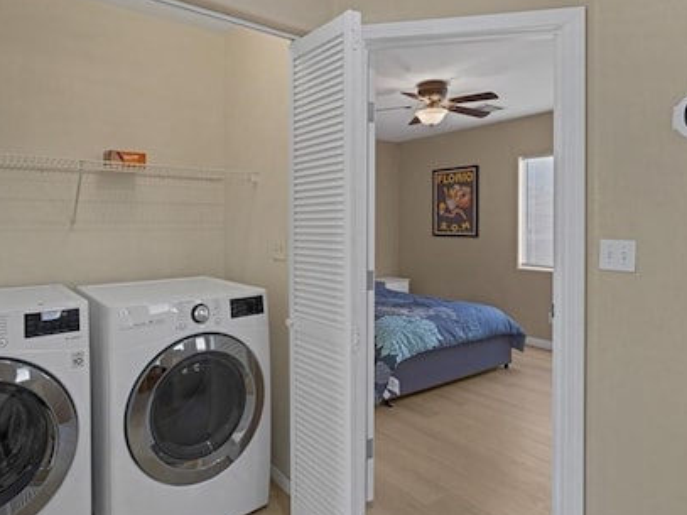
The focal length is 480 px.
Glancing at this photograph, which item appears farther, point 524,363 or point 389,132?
point 389,132

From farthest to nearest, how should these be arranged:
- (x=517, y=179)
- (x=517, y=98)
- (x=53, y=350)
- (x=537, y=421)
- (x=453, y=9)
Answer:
(x=517, y=179)
(x=517, y=98)
(x=537, y=421)
(x=453, y=9)
(x=53, y=350)

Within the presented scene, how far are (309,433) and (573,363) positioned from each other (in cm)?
106

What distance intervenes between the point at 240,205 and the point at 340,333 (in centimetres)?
115

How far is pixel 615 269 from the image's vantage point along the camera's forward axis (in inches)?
75.8

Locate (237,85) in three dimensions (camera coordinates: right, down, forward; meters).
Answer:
(-0.60, -0.96, 2.57)

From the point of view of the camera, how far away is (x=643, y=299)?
6.14 ft

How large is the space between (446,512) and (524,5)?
7.16ft

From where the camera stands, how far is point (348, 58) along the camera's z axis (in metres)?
1.62

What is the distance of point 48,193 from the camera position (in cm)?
214

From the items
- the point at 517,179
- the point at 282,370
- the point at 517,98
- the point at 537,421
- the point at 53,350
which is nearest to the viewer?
the point at 53,350

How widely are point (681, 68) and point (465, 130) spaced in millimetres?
4228

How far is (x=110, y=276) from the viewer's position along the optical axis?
235 cm

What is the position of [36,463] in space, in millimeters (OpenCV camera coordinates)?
(-1056, 702, 1602)

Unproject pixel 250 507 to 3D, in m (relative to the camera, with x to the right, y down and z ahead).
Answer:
(-0.42, 1.08, 2.15)

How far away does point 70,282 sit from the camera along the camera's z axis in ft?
7.29

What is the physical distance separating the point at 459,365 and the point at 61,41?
3539mm

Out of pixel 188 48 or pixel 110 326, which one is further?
pixel 188 48

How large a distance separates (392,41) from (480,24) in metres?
0.34

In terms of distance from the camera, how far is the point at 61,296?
1793 mm

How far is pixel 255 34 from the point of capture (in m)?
2.38

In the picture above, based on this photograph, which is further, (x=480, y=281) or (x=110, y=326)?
(x=480, y=281)

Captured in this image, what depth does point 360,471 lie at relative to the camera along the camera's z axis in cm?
179
